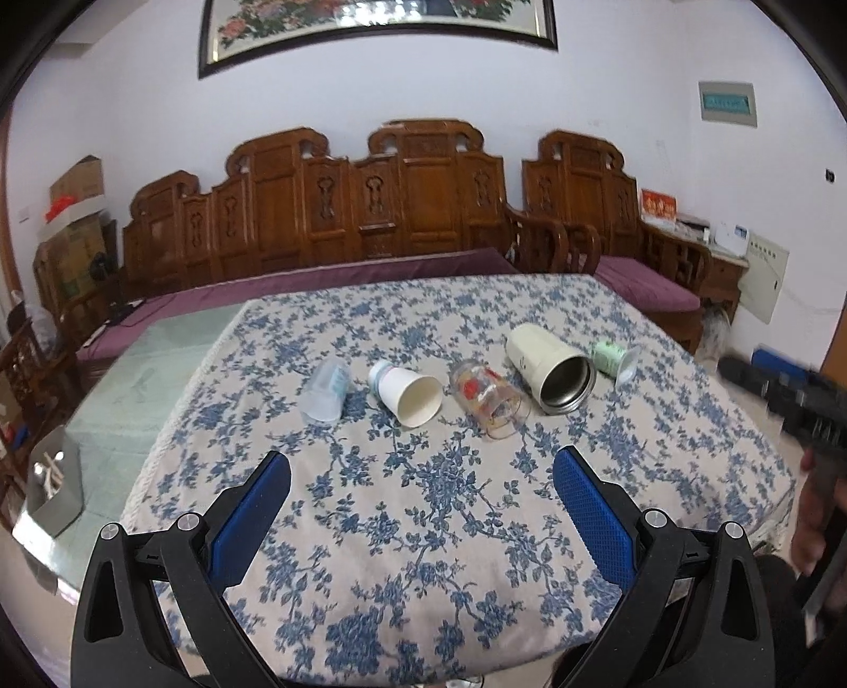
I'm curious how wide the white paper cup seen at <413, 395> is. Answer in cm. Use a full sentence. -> The breadth of the white paper cup seen at <413, 395> is about 5.7 centimetres.
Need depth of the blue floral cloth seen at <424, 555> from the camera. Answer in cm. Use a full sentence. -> Relative to the camera, the blue floral cloth seen at <424, 555> sits at a depth of 26.5 centimetres.
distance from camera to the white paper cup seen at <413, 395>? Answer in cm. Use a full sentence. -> Along the camera's viewing axis, the white paper cup seen at <413, 395> is 39.3 centimetres out.
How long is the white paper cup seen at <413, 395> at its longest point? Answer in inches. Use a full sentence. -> Tip to tip, the white paper cup seen at <413, 395> measures about 3.8 inches.
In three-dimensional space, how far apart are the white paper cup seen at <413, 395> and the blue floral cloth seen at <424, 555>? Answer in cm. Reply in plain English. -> Straight-line distance, the white paper cup seen at <413, 395> to the blue floral cloth seen at <424, 555>: 19.0 centimetres.
